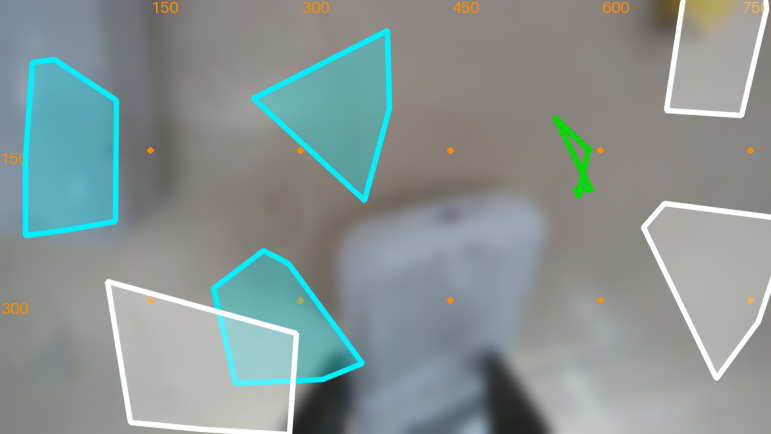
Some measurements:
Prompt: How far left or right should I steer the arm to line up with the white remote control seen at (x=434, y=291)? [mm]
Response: Right by 6mm.

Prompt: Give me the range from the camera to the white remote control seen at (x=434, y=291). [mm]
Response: 75mm.

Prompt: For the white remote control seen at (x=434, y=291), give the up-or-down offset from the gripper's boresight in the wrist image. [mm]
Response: Up by 34mm.

